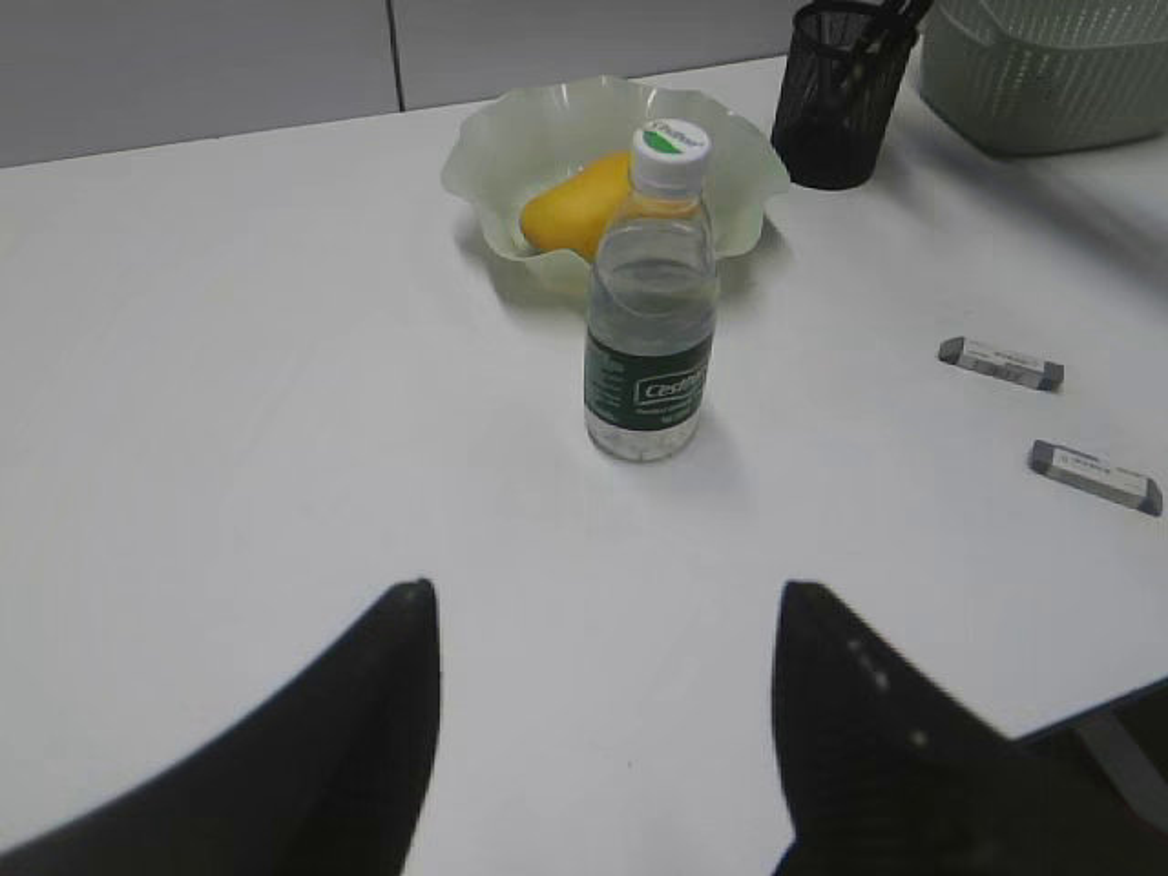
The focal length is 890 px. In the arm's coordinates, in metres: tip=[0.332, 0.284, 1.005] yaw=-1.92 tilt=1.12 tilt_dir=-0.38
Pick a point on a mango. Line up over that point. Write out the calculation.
Mango: pixel (566, 218)
Going straight down, the gripper lands: below the picture
Offset right in the picture ≈ -0.003 m
Offset up in the picture ≈ 0.388 m
Picture right, in the arm's axes = (cos(yaw), sin(yaw)) = (cos(-1.92), sin(-1.92)) = (-0.342, -0.940)
Picture up, in the arm's axes = (-sin(yaw), cos(yaw)) = (0.940, -0.342)
Move = offset right × picture right + offset up × picture up = -0.003 × (-0.342, -0.940) + 0.388 × (0.940, -0.342) = (0.366, -0.130) m
Target = tip + move = (0.332, 0.284) + (0.366, -0.130) = (0.698, 0.154) m
Length of the move = √(0.366² + (-0.130)²) = 0.388 m
Lined up before moving (within 0.02 m)? 0.388 ≥ 0.02, so no
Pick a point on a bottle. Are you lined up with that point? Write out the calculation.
Bottle: pixel (654, 272)
Going straight down, the gripper lands: below the picture
Offset right in the picture ≈ 0.033 m
Offset up in the picture ≈ 0.242 m
Picture right, in the arm's axes = (cos(yaw), sin(yaw)) = (cos(-1.92), sin(-1.92)) = (-0.342, -0.940)
Picture up, in the arm's axes = (-sin(yaw), cos(yaw)) = (0.940, -0.342)
Move = offset right × picture right + offset up × picture up = 0.033 × (-0.342, -0.940) + 0.242 × (0.940, -0.342) = (0.216, -0.114) m
Target = tip + move = (0.332, 0.284) + (0.216, -0.114) = (0.548, 0.170) m
Length of the move = √(0.216² + (-0.114)²) = 0.244 m
Lined up (within 0.02 m)? 0.244 ≥ 0.02, so no
